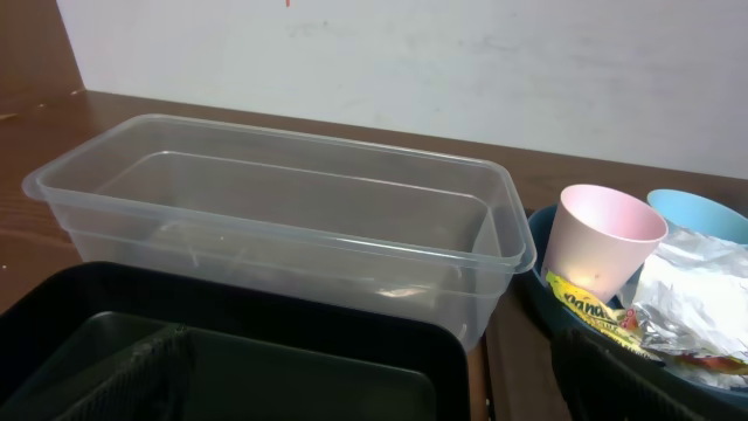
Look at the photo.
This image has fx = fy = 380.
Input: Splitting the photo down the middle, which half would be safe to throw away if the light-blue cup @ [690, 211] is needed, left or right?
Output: left
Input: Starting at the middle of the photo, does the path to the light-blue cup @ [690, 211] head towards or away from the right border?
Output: towards
